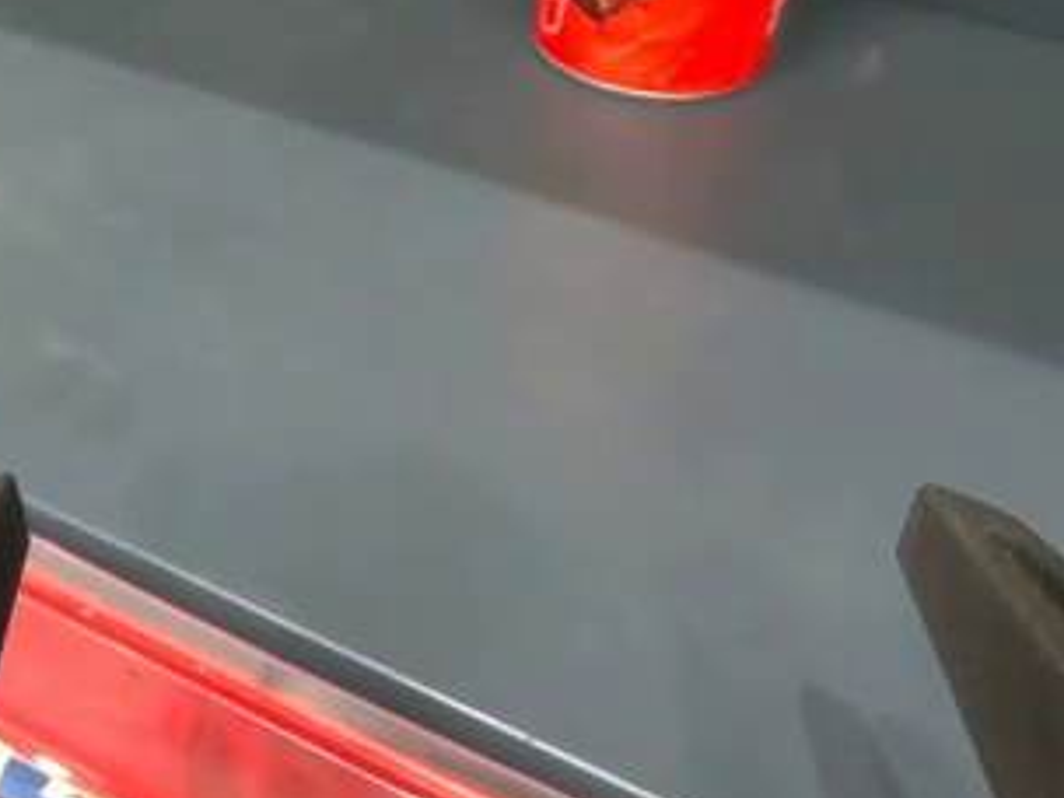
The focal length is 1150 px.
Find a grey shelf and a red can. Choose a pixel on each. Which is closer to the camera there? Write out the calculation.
Grey shelf: pixel (747, 341), depth ≈ 22.4 cm
Red can: pixel (666, 5), depth ≈ 27.6 cm
Comparison: 22.4 < 27.6
Closer to the camera: grey shelf
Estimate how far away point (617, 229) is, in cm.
24.6
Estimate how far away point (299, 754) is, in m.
0.174
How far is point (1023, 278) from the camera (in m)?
0.237
